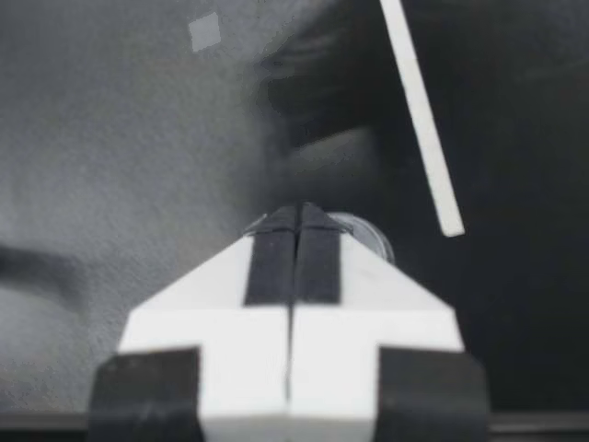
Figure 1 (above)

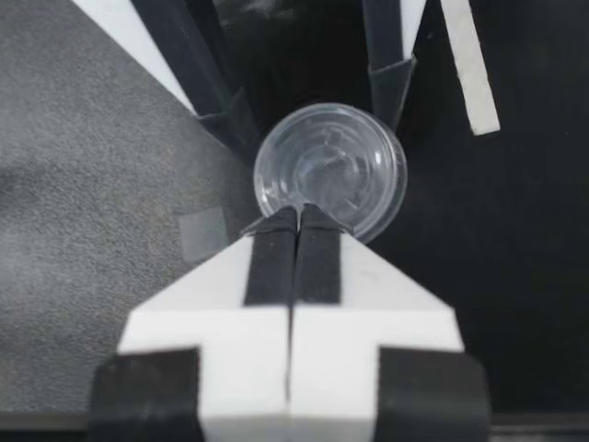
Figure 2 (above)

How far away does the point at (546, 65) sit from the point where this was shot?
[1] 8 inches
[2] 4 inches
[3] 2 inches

[1]

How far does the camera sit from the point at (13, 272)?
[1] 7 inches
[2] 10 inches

[2]

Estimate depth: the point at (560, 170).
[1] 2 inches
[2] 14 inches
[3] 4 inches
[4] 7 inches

[4]

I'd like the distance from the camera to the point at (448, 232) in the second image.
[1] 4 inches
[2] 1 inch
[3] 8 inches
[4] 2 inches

[3]

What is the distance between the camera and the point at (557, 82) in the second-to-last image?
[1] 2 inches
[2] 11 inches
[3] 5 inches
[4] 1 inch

[2]

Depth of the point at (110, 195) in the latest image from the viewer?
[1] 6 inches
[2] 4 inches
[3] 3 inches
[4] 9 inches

[4]

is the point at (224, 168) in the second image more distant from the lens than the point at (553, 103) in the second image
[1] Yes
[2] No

[1]

